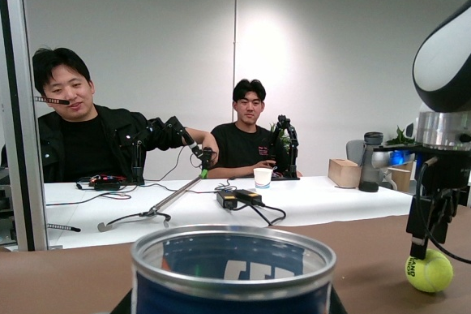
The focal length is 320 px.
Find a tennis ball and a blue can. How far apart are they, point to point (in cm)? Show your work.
Tennis ball: at (429, 274), depth ≈ 47.4 cm
Blue can: at (231, 300), depth ≈ 9.3 cm
Difference in the image plane ≈ 28.8 cm
Depth difference = 47.4 − 9.3 = 38.1 cm
Straight-line distance = √(difference in the image plane² + depth difference²) = √(28.8² + 38.1²) = 47.8 cm
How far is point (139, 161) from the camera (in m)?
1.363
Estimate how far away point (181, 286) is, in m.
0.094
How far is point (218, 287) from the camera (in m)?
0.092
